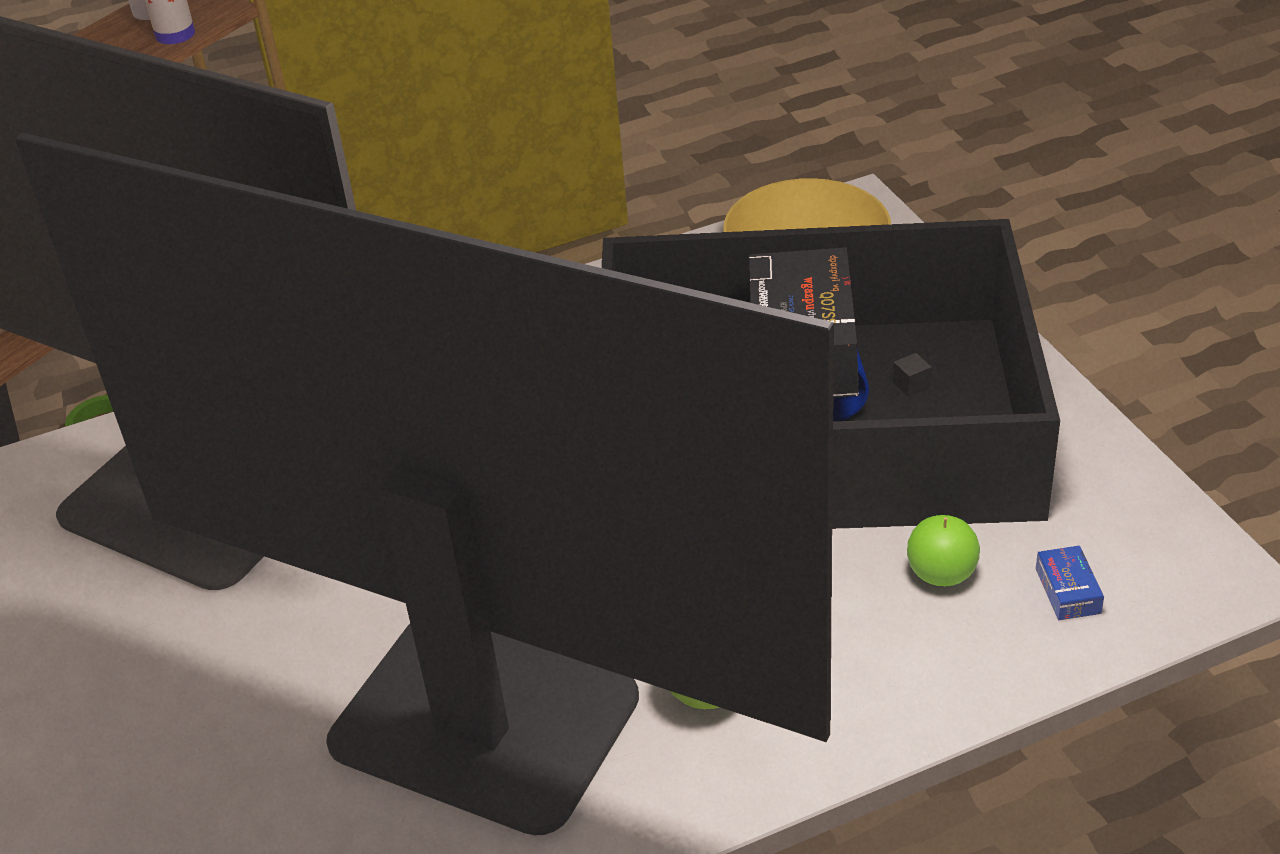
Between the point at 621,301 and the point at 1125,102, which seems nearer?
the point at 621,301

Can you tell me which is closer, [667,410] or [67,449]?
[667,410]

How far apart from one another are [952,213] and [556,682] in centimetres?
193.1

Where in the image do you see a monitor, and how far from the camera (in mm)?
(469, 464), 1184 mm

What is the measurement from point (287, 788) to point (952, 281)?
81.6 cm

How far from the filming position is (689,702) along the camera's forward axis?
1366 millimetres

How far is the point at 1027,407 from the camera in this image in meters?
1.549

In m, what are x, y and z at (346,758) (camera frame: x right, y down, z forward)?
(-0.236, 0.266, 1.368)

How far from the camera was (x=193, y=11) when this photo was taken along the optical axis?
2.228 m

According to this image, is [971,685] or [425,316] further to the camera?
[971,685]

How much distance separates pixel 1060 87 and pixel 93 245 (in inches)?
102.18

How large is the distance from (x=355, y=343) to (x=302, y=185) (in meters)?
0.153

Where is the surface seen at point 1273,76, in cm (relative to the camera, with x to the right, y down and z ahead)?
(126.7, -70.1, 340.7)

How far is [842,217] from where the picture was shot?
1.868m

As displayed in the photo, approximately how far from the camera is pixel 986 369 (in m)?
1.684

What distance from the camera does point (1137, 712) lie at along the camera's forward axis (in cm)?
224.9

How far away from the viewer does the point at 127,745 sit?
140.6 centimetres

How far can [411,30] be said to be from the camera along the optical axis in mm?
2753
